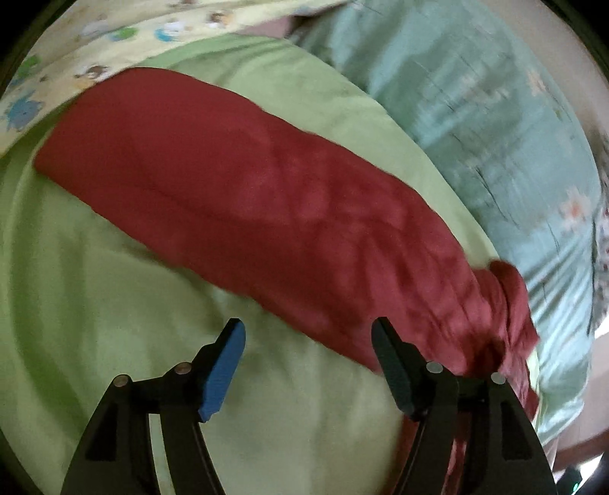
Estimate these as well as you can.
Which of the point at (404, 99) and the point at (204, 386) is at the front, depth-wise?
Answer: the point at (204, 386)
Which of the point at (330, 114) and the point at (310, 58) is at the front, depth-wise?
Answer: the point at (330, 114)
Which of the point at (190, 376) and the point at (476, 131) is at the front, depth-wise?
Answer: the point at (190, 376)
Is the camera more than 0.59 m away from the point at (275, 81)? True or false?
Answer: false
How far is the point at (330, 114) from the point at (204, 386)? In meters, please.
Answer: around 0.348 m
